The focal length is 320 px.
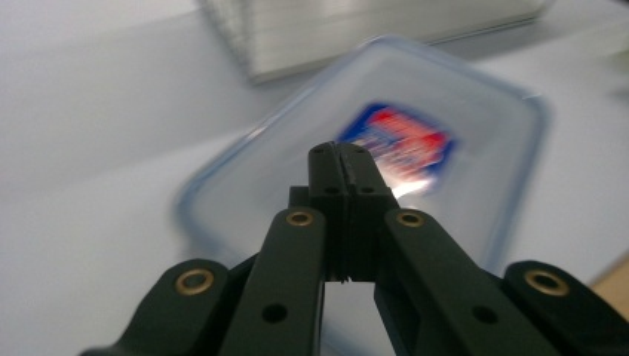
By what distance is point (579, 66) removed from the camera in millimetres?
357

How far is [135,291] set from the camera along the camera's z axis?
16.9 centimetres

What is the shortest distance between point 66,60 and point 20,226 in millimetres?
171

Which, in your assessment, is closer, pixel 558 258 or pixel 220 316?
pixel 220 316

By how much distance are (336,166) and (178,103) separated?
0.666 feet

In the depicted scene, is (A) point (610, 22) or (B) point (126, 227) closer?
(B) point (126, 227)

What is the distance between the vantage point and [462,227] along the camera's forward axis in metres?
0.213

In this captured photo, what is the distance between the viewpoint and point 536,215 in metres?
0.225

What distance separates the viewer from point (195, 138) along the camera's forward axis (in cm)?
23.9

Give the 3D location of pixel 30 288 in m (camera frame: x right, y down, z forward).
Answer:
(-0.146, 0.057, 0.165)

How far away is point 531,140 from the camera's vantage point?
0.274 metres

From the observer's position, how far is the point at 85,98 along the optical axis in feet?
0.835

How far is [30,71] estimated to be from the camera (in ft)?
0.878

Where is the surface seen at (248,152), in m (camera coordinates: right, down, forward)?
(-0.048, -0.019, 0.236)

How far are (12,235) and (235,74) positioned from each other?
0.194m

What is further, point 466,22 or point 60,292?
point 466,22

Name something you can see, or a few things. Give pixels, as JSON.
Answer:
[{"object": "blurred box", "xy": [475, 111]}]

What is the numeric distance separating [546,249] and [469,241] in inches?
2.03
